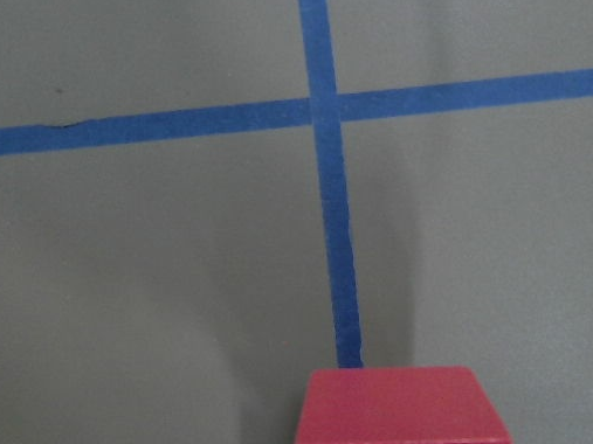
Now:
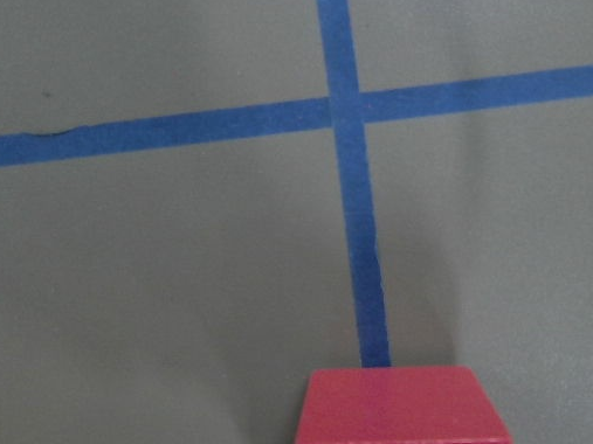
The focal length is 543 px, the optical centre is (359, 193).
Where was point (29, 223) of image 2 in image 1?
[44, 204]
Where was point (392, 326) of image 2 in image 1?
[362, 301]
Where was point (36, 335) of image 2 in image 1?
[51, 302]
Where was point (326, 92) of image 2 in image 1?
[307, 93]
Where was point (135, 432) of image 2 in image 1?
[137, 387]
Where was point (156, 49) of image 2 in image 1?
[155, 52]
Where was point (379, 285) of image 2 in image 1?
[352, 265]
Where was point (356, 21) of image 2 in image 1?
[335, 30]
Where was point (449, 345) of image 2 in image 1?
[412, 318]
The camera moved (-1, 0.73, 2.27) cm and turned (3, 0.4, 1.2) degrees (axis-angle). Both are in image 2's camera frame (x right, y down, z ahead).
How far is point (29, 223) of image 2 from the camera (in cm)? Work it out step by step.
Match in image 1: (44, 204)
Lens distortion: small
Corrected for the turn = (44, 204) rotated by (-3, -0.4, -1.2) degrees = (39, 239)
Disparity in y = 239 - 223 = 16 px
Pixels from centre = 239 - 193 = 46 px
Depth = (focal length × move down - pixels from centre × move ahead) / disparity = (543 × 0.73 - 46 × 2.27) / 16 = (396.39 - 104.42) / 16 = 291.97 / 16 = 18.2 cm
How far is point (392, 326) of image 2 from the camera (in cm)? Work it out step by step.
Match in image 1: (362, 301)
Lens distortion: small
Corrected for the turn = (362, 301) rotated by (-3, -0.4, -1.2) degrees = (361, 331)
Disparity in x = 361 - 392 = -31 px
Pixels from centre = 361 - 359 = 2 px
Depth = (focal length × move right - pixels from centre × move ahead) / disparity = (543 × (-1) - 2 × 2.27) / (-31) = (-543 - 4.54) / (-31) = -547.54 / (-31) = 17.7 cm
